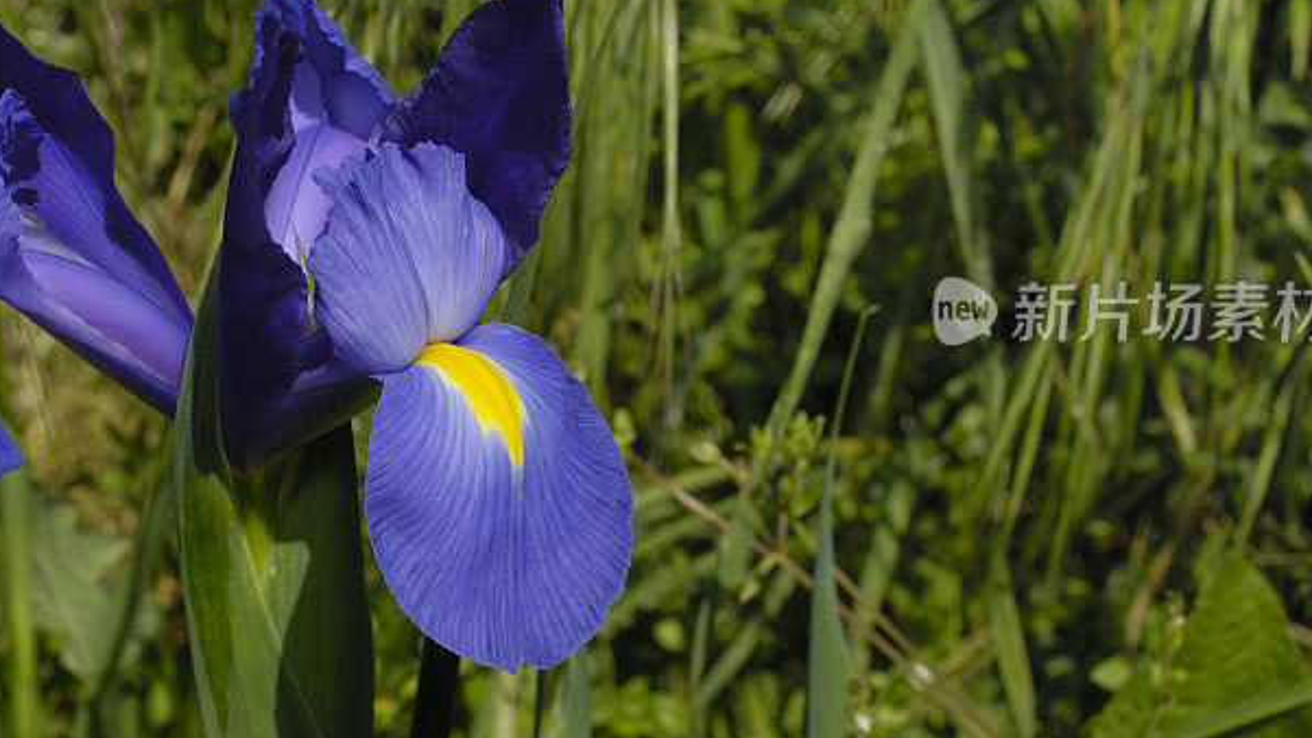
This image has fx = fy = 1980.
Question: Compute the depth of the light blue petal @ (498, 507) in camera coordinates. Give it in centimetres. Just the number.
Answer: 20.4

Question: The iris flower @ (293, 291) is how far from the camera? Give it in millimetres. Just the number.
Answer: 219

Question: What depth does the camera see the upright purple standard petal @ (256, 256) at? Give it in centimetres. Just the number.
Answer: 21.8

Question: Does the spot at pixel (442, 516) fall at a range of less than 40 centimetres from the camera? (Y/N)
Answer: Y

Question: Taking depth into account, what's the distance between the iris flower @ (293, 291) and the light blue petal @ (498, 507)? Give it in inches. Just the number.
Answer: 1.4

